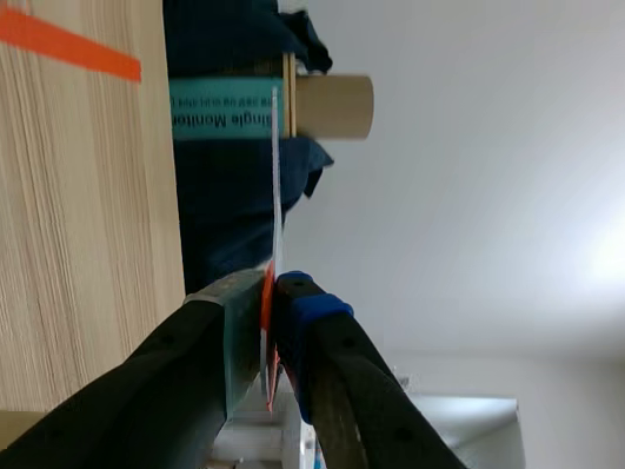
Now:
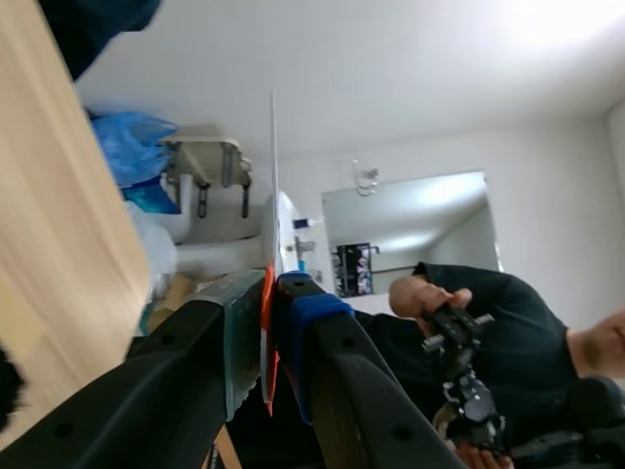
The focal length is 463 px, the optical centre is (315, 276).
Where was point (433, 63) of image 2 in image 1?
[478, 296]
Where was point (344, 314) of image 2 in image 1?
on the gripper
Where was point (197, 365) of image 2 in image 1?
on the gripper
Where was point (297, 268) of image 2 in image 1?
[313, 466]
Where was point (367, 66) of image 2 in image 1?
[417, 289]
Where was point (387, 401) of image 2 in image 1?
on the gripper
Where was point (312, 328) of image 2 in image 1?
on the gripper
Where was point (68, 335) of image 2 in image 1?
out of view
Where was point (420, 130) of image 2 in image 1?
[456, 348]
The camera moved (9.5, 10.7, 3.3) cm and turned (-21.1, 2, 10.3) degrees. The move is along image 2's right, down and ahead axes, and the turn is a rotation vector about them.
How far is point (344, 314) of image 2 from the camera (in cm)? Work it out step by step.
Same point in image 1: it moves with the camera, so can't triangulate
Depth by eye ≈ 10.0 cm
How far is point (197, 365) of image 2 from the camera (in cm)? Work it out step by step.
Same point in image 1: it moves with the camera, so can't triangulate
Depth by eye ≈ 8.6 cm
